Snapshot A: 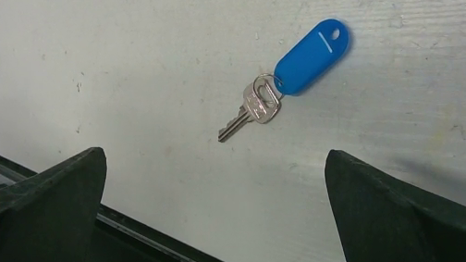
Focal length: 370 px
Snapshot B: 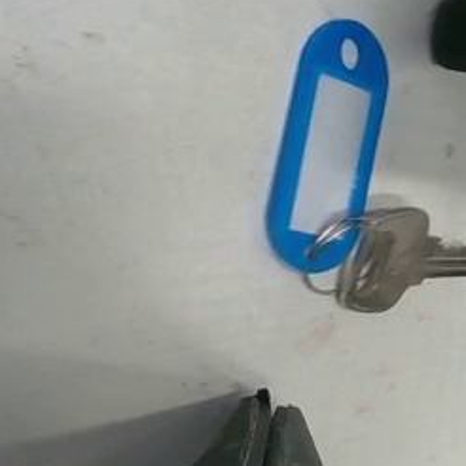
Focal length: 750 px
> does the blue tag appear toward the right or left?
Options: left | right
right
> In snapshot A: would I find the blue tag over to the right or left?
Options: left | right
right
